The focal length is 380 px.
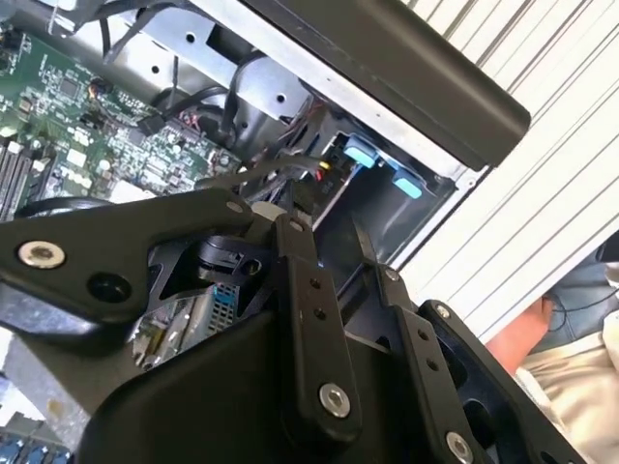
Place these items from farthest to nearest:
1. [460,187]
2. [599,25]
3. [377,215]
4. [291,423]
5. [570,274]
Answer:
[570,274] → [599,25] → [377,215] → [460,187] → [291,423]

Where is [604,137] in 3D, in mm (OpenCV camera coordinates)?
(282, -89, 360)

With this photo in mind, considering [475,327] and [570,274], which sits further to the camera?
[570,274]

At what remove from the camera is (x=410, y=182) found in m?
0.202

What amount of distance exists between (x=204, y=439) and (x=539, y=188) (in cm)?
41.8

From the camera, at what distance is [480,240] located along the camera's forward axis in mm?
411

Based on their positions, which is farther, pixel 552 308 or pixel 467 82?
pixel 552 308

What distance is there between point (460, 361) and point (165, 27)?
0.733ft

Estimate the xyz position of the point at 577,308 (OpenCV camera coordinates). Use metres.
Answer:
(0.476, 0.137, 0.669)

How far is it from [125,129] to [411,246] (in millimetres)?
252

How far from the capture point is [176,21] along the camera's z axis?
213 millimetres

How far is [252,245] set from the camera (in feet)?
0.338

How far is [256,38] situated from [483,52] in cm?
24.6

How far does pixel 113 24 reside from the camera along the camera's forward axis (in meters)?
0.286

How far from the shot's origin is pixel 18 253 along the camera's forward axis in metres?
0.062

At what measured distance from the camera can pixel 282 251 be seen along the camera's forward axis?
3.96 inches

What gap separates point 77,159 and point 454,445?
357 millimetres

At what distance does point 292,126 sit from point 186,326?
0.182 metres

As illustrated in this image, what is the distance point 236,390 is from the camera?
0.215ft

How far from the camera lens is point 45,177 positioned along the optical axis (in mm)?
327

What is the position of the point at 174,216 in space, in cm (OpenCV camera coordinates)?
(-3.2, -0.4, 9.1)

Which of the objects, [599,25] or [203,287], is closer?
[203,287]

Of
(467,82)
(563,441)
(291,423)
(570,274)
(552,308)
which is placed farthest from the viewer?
(570,274)
